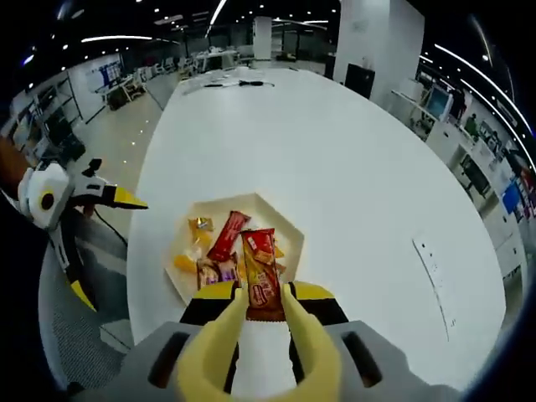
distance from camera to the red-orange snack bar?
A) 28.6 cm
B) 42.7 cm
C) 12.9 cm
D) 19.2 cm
C)
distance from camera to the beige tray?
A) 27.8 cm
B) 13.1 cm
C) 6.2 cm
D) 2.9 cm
A)
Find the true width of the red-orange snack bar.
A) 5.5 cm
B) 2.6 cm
B)
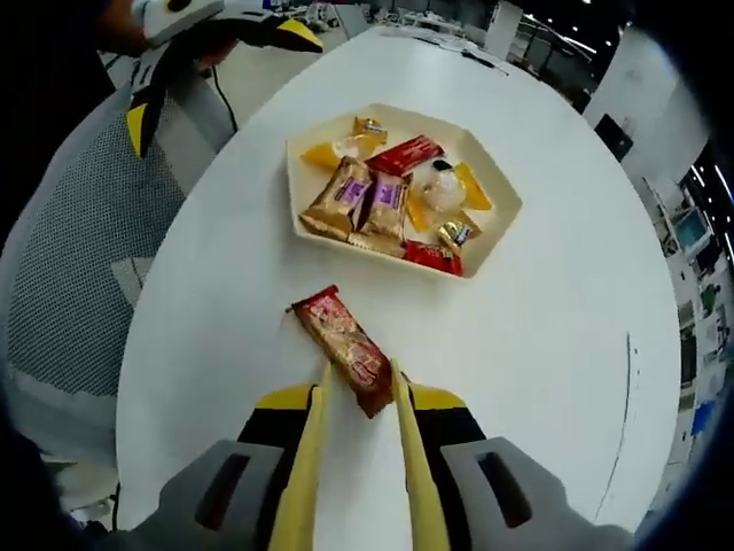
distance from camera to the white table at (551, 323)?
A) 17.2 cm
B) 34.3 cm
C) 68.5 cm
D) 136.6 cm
A)
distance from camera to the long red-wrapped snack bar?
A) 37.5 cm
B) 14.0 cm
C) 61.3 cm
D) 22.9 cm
B)
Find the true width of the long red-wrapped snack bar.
2.6 cm
